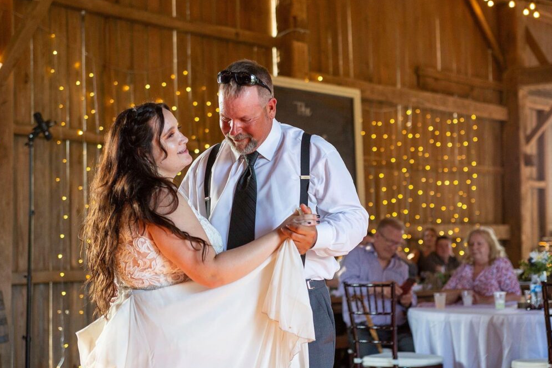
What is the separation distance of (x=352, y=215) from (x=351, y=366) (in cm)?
351

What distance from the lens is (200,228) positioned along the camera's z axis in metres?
1.98

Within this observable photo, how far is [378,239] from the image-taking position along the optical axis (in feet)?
18.8

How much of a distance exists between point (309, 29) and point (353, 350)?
4986 millimetres

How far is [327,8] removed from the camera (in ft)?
30.3

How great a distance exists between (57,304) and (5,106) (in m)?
1.84

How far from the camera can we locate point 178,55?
7.48 metres

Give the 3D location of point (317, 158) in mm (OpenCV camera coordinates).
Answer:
(141, -87, 2411)

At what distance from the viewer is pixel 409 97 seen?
9.97m

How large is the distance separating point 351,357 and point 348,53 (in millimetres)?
5080

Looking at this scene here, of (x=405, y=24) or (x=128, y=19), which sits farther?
(x=405, y=24)

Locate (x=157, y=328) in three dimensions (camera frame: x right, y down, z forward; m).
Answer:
(-0.33, 0.40, 1.93)

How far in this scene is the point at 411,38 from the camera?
1034 centimetres

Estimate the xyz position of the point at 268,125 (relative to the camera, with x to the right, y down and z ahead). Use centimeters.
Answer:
(-3, -21, 246)

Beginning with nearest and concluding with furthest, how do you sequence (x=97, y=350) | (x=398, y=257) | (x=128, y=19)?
1. (x=97, y=350)
2. (x=398, y=257)
3. (x=128, y=19)

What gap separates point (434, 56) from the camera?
10643mm

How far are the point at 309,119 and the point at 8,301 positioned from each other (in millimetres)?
3804

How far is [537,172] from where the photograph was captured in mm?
12055

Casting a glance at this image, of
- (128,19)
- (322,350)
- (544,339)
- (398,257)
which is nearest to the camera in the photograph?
(322,350)

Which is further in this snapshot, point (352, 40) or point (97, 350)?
point (352, 40)

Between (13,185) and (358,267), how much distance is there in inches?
120

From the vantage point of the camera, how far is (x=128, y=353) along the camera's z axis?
1.93m
